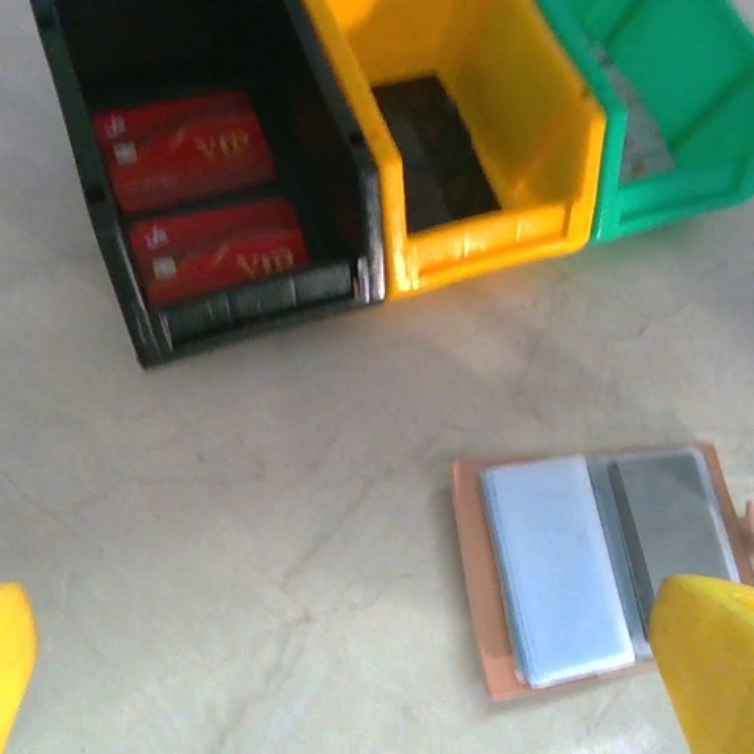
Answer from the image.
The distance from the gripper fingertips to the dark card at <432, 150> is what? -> approx. 32.8 centimeters
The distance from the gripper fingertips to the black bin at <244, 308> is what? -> approx. 20.2 centimeters
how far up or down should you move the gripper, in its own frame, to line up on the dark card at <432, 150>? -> up 3.4 centimeters
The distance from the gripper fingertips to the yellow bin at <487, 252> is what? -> approx. 25.4 centimeters
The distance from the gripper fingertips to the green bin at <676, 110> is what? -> approx. 41.4 centimeters
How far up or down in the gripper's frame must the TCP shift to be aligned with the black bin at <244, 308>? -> down 2.2 centimeters
